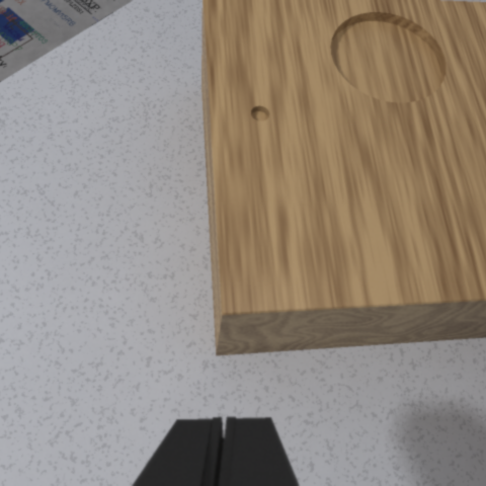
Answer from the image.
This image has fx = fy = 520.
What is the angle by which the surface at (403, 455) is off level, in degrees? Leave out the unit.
0

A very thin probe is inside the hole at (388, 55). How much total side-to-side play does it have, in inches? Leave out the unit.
2

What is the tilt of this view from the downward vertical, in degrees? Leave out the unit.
25

